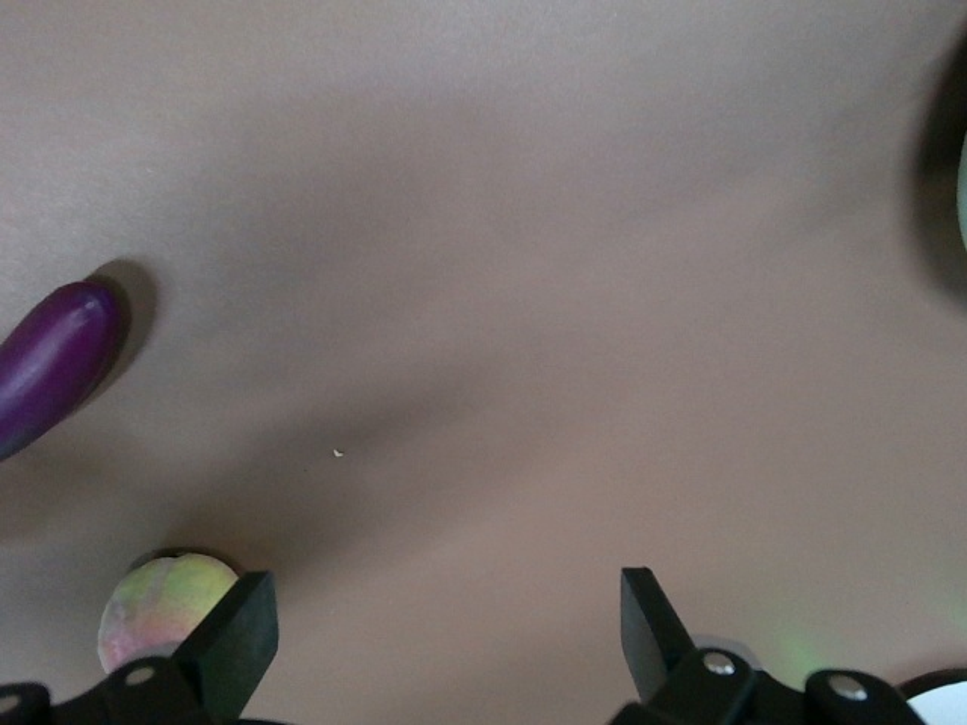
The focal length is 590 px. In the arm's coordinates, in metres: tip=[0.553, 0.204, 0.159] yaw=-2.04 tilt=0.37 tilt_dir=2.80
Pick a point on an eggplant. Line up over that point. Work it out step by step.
Eggplant: pixel (62, 348)
Spot straight below the gripper: (446, 336)
Error right in the image ≈ -0.173 m
Error up in the image ≈ 0.016 m (measured parallel to the ground, though from here the point appears below the landing spot)
Image right, in the arm's axes = (cos(yaw), sin(yaw)) = (cos(-2.04), sin(-2.04)) = (-0.452, -0.892)
Image up, in the arm's axes = (-sin(yaw), cos(yaw)) = (0.892, -0.452)
Move = error right × image right + error up × image up = -0.173 × (-0.452, -0.892) + 0.016 × (0.892, -0.452) = (0.092, 0.147) m
New position = tip + move = (0.553, 0.204) + (0.092, 0.147) = (0.645, 0.351) m
Distance to move = √(0.092² + 0.147²) = 0.173 m
Lined up before the move (within 0.02 m)? 0.173 ≥ 0.02, so no
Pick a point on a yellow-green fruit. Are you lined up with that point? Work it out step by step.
Yellow-green fruit: pixel (159, 603)
Spot straight below the gripper: (446, 336)
Error right in the image ≈ -0.164 m
Error up in the image ≈ -0.136 m
Image right, in the arm's axes = (cos(yaw), sin(yaw)) = (cos(-2.04), sin(-2.04)) = (-0.452, -0.892)
Image up, in the arm's axes = (-sin(yaw), cos(yaw)) = (0.892, -0.452)
Move = error right × image right + error up × image up = -0.164 × (-0.452, -0.892) + (-0.136) × (0.892, -0.452) = (-0.047, 0.208) m
New position = tip + move = (0.553, 0.204) + (-0.047, 0.208) = (0.506, 0.412) m
Distance to move = √((-0.047)² + 0.208²) = 0.213 m
Lined up (within 0.02 m)? 0.213 ≥ 0.02, so no
